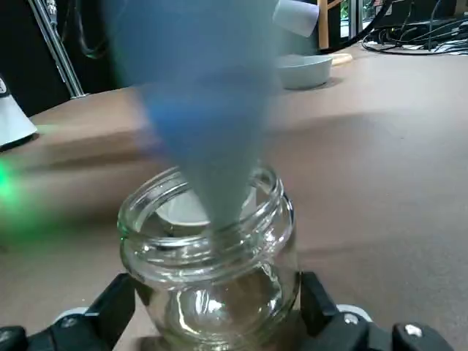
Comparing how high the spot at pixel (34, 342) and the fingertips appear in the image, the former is lower.
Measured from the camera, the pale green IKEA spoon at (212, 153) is 12.5 centimetres away.
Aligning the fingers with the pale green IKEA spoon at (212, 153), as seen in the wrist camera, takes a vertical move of 6.8 centimetres up.
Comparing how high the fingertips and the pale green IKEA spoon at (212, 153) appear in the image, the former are lower.
